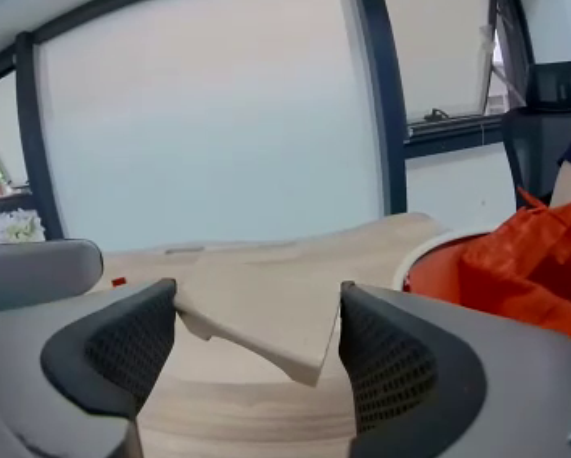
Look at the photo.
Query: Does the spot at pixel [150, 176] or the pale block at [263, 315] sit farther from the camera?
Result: Looks like the spot at pixel [150, 176].
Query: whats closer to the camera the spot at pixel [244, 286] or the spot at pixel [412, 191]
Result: The spot at pixel [244, 286] is nearer the lens.
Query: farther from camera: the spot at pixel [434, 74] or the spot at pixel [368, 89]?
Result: The spot at pixel [434, 74], it's more distant.
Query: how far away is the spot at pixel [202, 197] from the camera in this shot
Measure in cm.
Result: I'd estimate 97.9 cm.
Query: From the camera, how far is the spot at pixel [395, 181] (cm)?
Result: Maybe 89.8 cm.
